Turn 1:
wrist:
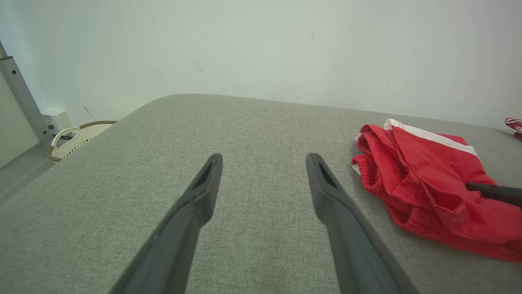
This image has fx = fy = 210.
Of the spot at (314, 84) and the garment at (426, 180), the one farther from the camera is the spot at (314, 84).
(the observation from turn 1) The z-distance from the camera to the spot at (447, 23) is 45.8 centimeters.
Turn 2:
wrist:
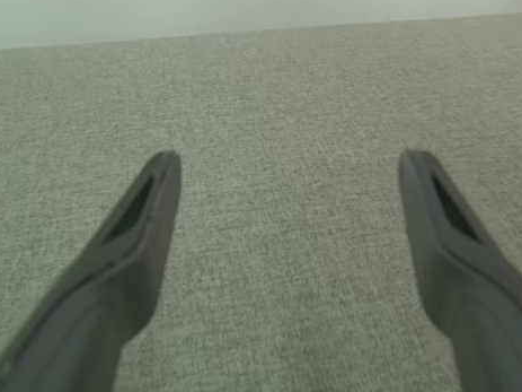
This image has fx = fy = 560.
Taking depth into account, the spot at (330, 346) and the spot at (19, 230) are 11.0 centimeters apart.
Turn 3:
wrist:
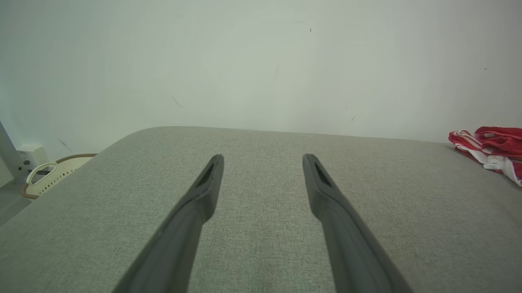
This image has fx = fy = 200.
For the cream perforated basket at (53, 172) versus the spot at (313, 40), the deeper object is the cream perforated basket at (53, 172).
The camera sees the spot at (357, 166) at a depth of 32.5 centimeters.
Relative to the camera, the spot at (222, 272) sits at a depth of 17.6 centimeters.
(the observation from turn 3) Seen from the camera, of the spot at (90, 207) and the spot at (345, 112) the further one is the spot at (345, 112).
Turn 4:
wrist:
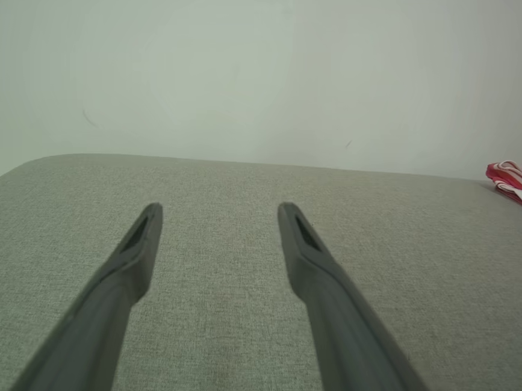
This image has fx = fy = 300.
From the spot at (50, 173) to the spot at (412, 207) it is 47.3 centimeters.
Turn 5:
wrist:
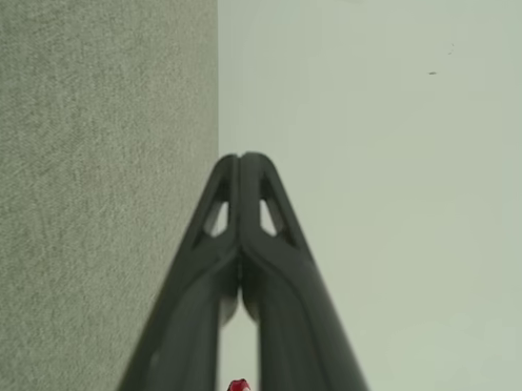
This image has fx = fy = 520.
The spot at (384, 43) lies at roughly 38.4 centimeters from the camera.
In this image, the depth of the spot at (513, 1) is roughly 35.9 centimeters.
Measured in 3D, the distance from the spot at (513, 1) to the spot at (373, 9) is 9.8 centimeters.
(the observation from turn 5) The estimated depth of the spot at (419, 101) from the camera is 40.1 centimeters.
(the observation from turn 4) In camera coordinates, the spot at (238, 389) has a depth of 17.4 centimeters.
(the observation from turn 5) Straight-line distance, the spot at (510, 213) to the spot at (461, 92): 10.9 centimeters.
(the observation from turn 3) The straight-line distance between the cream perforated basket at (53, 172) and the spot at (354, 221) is 88.8 centimeters.
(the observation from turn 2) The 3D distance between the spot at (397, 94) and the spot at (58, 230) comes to 16.7 centimeters.
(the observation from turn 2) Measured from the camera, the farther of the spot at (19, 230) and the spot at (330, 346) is the spot at (19, 230).
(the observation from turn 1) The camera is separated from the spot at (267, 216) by 19.8 centimeters.
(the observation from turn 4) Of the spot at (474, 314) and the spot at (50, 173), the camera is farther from the spot at (50, 173).
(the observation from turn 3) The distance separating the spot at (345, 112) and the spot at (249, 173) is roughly 42.9 centimeters.
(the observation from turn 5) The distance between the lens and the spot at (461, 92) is 39.2 centimeters.
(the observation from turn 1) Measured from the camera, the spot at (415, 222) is 17.6 centimeters away.
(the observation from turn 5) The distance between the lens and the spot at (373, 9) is 37.5 centimeters.
